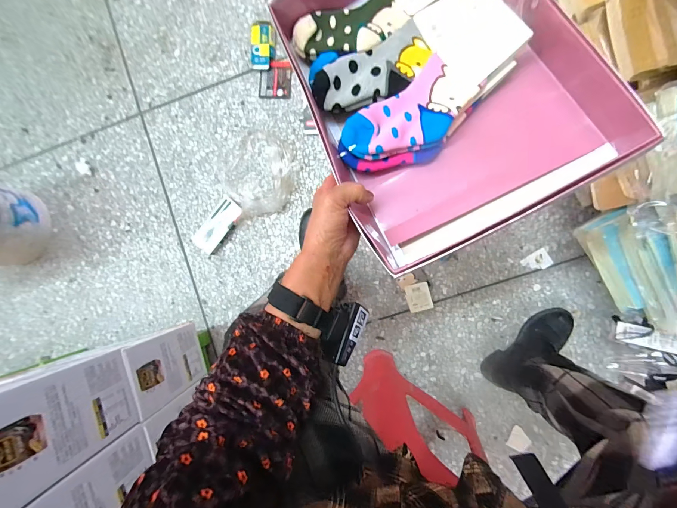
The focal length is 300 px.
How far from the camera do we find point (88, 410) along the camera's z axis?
432mm

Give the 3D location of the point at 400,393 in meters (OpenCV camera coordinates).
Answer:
(0.135, 0.302, 0.650)

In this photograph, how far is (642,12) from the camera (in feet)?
1.680

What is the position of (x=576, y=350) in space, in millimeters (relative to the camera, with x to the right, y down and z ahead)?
(622, 252, 784)

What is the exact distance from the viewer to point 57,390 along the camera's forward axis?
39.7cm

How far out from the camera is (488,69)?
0.318 m

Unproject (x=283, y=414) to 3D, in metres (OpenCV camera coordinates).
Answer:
(-0.053, 0.154, 0.287)

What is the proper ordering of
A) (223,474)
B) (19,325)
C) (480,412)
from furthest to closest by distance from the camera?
(19,325)
(480,412)
(223,474)

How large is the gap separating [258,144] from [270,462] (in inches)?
30.69

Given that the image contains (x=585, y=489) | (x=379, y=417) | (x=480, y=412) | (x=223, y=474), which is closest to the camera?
(x=223, y=474)

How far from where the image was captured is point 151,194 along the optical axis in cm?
87.1

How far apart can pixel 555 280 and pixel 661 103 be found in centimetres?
43.1

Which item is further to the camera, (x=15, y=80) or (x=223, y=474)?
(x=15, y=80)

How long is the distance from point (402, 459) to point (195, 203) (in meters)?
0.815

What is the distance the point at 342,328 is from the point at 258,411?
0.367 ft

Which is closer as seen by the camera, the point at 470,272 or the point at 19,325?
the point at 470,272

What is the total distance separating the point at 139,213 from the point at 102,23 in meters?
0.556

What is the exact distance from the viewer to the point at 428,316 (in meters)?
0.813

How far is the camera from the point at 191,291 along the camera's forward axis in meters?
0.877

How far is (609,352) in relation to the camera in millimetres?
760

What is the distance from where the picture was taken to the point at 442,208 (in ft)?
1.138

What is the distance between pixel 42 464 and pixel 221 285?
528 millimetres
